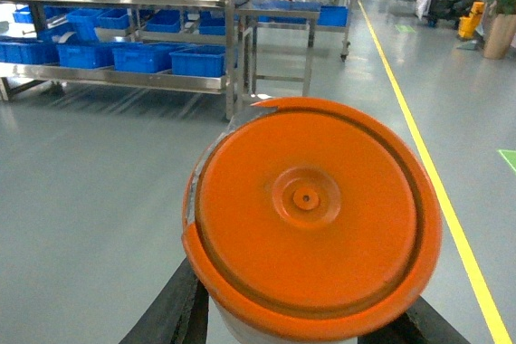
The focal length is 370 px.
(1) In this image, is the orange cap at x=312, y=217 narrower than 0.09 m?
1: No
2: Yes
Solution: 2
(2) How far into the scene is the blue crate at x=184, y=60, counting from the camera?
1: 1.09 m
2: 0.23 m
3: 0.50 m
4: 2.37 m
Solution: 4
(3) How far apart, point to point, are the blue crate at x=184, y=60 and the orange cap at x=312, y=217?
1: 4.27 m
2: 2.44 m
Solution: 2
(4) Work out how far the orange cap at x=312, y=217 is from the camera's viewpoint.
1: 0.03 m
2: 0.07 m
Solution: 2
